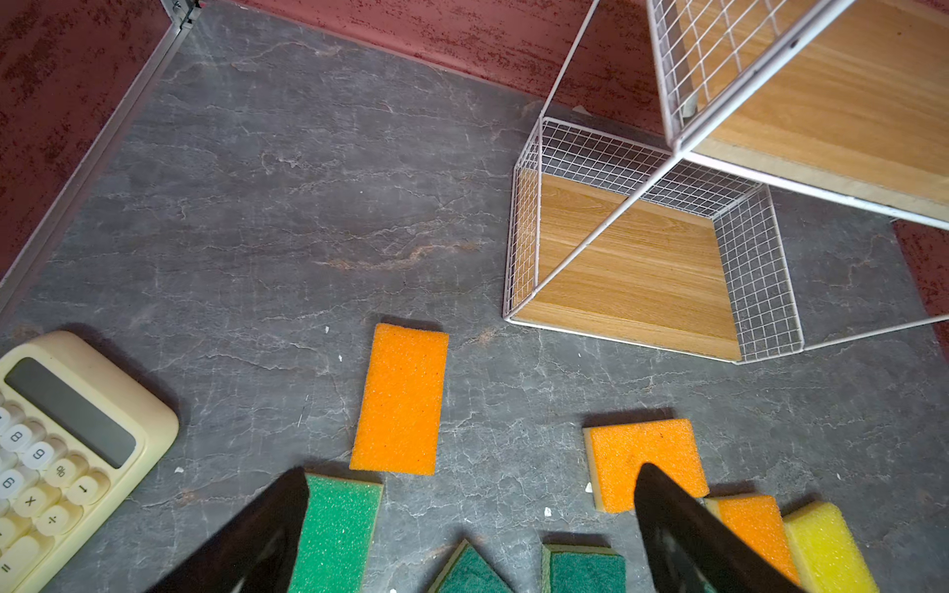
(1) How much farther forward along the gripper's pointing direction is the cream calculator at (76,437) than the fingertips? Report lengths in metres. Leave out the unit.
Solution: 0.111
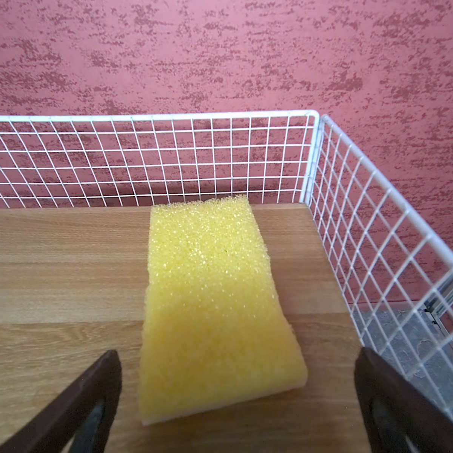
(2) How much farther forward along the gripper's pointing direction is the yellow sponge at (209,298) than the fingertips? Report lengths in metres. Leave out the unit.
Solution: 0.032
